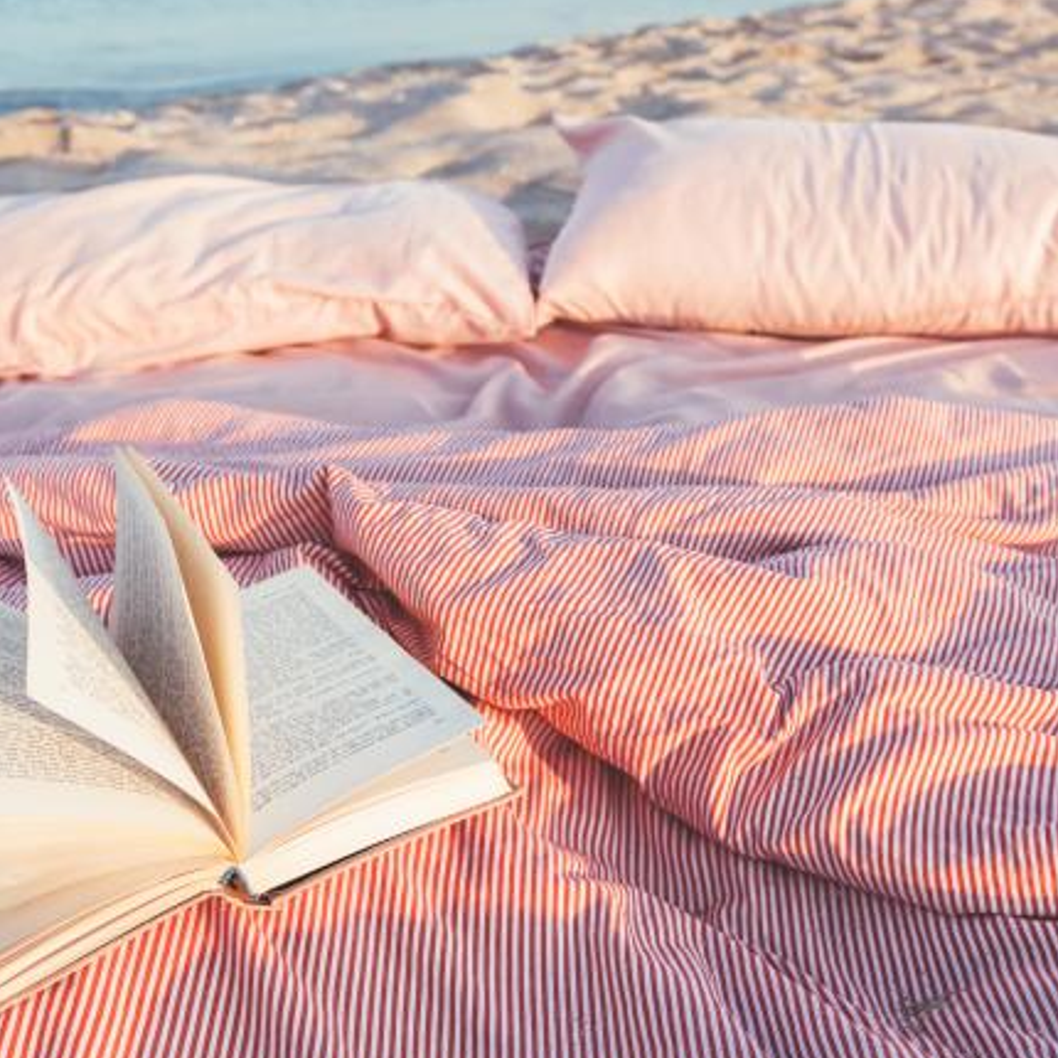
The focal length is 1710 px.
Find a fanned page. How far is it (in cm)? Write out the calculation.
Location: (178, 636)
Edge pixels: (124, 449), (242, 847)
Size in pixels = sqrt((242 - 124)^2 + (847 - 449)^2) = 415 px
Actual size: about 16.5 cm
Depth = focal length * actual size / size in pixels = 1710 * 16.5 / 415 = 68.0 cm
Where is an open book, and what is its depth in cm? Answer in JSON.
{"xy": [121, 759], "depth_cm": 65.4}
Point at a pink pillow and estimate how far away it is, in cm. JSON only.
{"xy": [869, 232], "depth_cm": 148.5}
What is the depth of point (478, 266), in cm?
150.2
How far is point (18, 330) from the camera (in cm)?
144.0
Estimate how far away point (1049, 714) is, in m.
0.822
